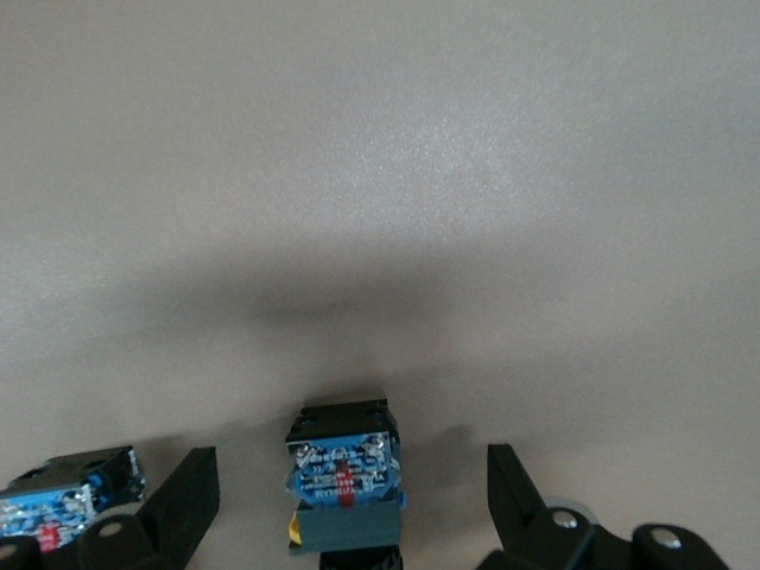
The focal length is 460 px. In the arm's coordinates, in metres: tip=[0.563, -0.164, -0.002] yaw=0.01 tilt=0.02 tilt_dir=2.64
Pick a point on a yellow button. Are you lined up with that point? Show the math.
Yellow button: pixel (344, 469)
Going straight down, the gripper lands at: (352, 454)
Error right in the picture ≈ -0.001 m
Error up in the picture ≈ 0.002 m
Picture right, in the arm's axes = (cos(yaw), sin(yaw)) = (cos(0.01), sin(0.01)) = (1.000, 0.010)
Picture up, in the arm's axes = (-sin(yaw), cos(yaw)) = (-0.010, 1.000)
Move = error right × picture right + error up × picture up = -0.001 × (1.000, 0.010) + 0.002 × (-0.010, 1.000) = (-0.001, 0.002) m
Goal = tip + move = (0.563, -0.164) + (-0.001, 0.002) = (0.562, -0.162) m
Distance to move = √((-0.001)² + 0.002²) = 0.002 m
Lined up (within 0.02 m)? 0.002 < 0.02, so yes
